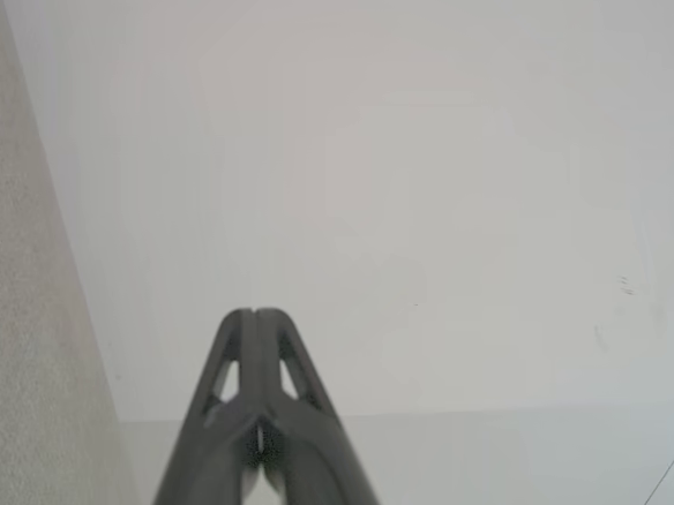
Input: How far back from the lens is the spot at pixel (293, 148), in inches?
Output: 22.8 inches
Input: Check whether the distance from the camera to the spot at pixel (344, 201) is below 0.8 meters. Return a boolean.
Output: true
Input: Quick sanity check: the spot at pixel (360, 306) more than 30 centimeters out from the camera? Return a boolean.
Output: true
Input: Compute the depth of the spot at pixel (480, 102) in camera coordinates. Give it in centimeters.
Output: 55.1 centimeters
